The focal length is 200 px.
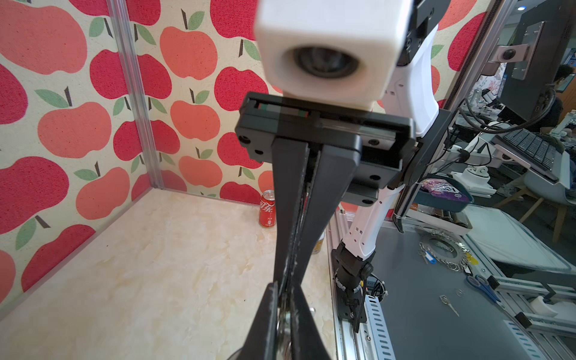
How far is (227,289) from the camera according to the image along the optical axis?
0.53 meters

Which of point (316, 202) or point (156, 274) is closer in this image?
point (316, 202)

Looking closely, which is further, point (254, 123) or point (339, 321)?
point (339, 321)

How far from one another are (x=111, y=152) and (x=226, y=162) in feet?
1.22

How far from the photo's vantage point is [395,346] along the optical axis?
468 millimetres

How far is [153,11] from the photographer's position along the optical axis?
0.61m

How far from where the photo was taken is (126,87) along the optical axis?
68.6cm

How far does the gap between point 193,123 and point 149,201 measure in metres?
0.32

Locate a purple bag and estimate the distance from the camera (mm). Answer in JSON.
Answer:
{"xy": [439, 187], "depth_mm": 807}

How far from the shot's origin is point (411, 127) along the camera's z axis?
10.6 centimetres

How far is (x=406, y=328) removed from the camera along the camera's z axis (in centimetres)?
50.1

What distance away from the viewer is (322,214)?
9.6 cm

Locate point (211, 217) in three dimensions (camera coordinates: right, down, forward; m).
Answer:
(-0.265, 0.139, 0.730)

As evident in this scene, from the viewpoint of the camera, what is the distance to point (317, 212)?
0.10m

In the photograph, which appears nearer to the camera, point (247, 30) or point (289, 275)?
point (289, 275)

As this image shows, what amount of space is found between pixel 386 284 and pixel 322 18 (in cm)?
70.3

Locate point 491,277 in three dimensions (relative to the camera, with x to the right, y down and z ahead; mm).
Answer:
(649, 297, 630)

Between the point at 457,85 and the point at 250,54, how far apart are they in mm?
621
